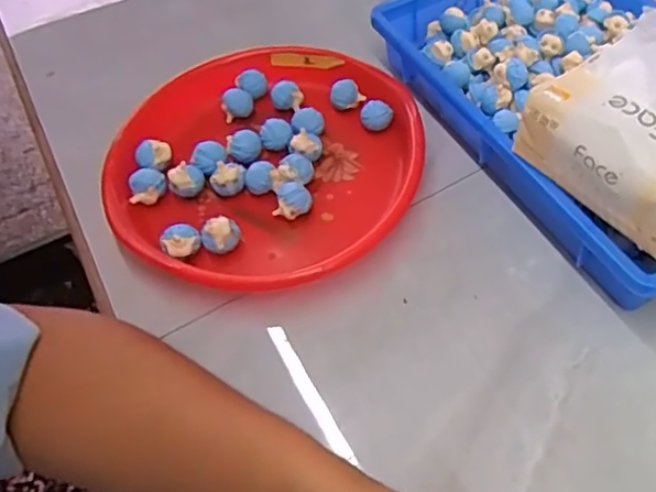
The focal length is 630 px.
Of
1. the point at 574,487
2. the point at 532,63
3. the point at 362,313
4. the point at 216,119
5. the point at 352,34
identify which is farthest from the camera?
the point at 352,34

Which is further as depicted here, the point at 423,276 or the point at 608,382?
the point at 423,276

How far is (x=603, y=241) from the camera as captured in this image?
0.415m

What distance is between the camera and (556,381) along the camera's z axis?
1.406 ft

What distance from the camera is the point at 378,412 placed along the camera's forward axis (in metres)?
0.428

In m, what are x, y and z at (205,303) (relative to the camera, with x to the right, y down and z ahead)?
(-0.086, 0.039, 0.496)

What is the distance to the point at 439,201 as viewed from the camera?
0.523m

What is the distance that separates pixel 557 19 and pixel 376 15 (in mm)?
172

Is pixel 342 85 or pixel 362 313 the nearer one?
pixel 362 313

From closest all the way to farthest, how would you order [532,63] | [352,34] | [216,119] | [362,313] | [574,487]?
[574,487], [362,313], [532,63], [216,119], [352,34]

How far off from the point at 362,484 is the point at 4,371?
0.675 feet

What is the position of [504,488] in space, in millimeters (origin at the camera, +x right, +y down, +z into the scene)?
(109, 147, 397)

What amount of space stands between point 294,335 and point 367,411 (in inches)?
3.11

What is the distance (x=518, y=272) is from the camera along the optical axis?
478 mm

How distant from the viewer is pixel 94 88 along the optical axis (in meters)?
0.634

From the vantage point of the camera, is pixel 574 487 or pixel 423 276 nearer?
pixel 574 487

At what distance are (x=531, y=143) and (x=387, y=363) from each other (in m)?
0.185

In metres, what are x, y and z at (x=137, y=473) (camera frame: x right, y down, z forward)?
(-0.099, 0.120, 0.385)

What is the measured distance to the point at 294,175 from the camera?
52.2cm

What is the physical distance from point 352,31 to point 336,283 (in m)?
0.529

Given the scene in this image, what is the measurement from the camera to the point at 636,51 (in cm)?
40.6

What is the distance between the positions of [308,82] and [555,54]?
0.760 feet

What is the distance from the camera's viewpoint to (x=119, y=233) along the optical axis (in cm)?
49.4
